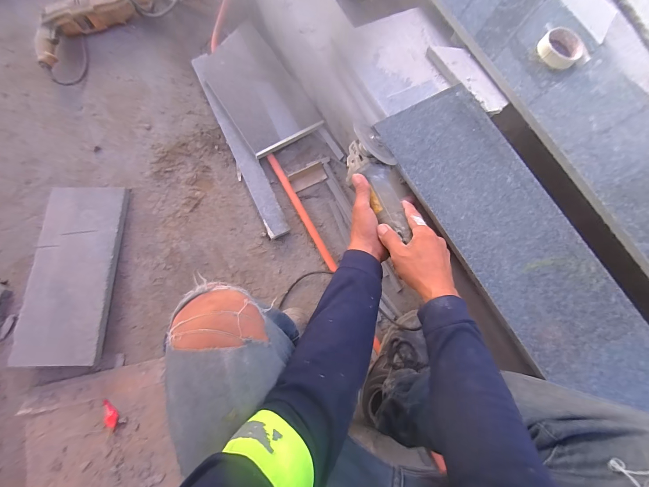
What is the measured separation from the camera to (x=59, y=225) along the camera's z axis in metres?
0.716

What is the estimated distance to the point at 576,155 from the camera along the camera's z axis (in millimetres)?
543

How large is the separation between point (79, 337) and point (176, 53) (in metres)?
0.854

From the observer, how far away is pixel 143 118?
832 mm

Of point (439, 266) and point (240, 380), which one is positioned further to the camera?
point (439, 266)

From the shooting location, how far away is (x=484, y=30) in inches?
23.36

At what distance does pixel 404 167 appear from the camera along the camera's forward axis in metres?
0.526

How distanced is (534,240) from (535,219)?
0.131ft

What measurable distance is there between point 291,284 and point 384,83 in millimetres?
508

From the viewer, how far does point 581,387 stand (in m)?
0.456

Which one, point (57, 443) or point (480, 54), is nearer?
point (480, 54)

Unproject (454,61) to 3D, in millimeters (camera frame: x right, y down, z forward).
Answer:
(272, -381, 596)

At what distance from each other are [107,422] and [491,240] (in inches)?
36.07

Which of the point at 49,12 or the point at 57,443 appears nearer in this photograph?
the point at 57,443

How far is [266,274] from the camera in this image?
74.3cm

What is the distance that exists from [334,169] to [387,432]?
2.069 ft

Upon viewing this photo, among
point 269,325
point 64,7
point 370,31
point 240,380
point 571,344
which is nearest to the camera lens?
point 240,380

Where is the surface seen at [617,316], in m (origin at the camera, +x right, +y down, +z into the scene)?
(0.506, 0.125, 0.492)

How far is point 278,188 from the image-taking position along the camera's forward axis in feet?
2.599

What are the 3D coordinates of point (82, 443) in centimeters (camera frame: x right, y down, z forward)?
(-56.2, 46.2, 65.8)

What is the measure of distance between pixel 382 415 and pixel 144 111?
99.9 cm

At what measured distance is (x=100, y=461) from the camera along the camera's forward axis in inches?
25.32

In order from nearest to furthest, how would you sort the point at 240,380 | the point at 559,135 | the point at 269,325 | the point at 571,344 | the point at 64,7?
the point at 240,380 → the point at 269,325 → the point at 571,344 → the point at 559,135 → the point at 64,7
